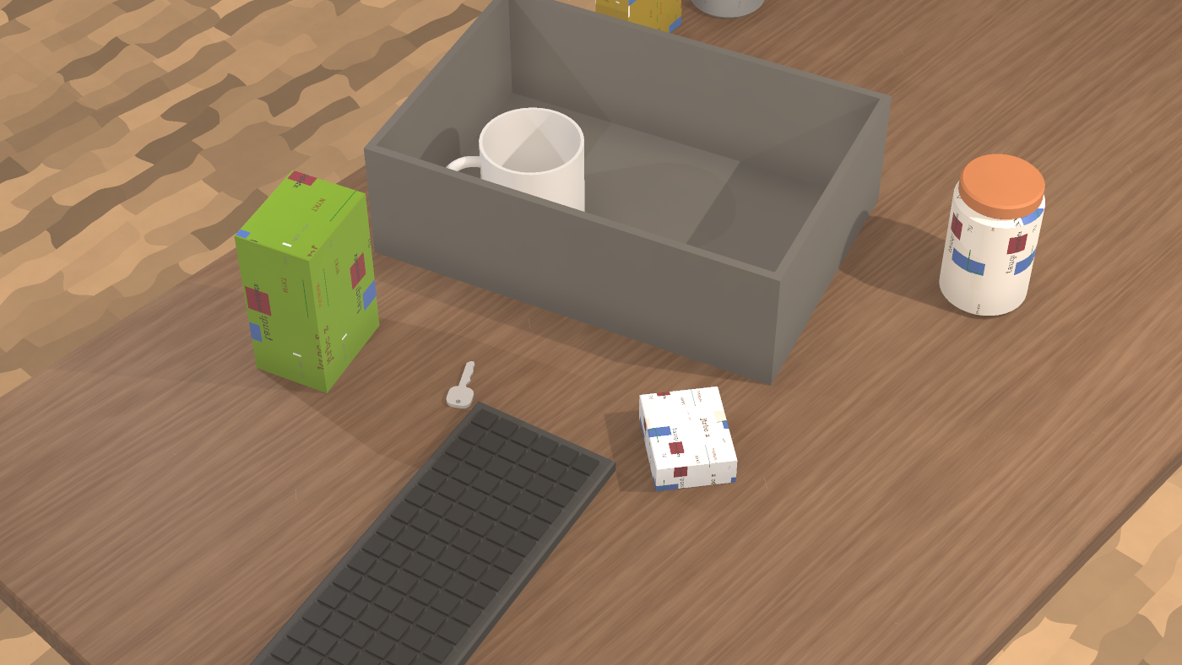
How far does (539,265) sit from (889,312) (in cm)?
30.6

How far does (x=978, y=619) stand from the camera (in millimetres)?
1511

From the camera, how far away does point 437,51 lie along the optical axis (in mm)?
3306

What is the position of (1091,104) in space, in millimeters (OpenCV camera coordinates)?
(482, -220, 1944)

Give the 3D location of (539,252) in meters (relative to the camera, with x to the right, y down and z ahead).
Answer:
(-0.043, -0.067, 1.700)

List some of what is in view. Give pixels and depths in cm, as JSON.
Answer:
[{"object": "keyboard", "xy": [447, 549], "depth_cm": 153.7}]

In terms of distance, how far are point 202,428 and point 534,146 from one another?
1.322ft

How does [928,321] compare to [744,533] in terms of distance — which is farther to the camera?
[928,321]

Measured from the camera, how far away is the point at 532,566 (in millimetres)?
1530

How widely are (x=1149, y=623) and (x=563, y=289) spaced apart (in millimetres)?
1118

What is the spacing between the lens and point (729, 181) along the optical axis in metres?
1.86

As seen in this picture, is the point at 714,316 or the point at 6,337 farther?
the point at 6,337

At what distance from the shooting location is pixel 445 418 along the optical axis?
5.432ft

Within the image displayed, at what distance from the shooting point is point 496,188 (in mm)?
1676

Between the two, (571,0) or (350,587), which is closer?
(350,587)

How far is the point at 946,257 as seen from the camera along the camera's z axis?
172.7 centimetres

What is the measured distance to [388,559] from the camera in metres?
1.53

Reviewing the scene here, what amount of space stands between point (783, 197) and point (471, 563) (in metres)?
0.51
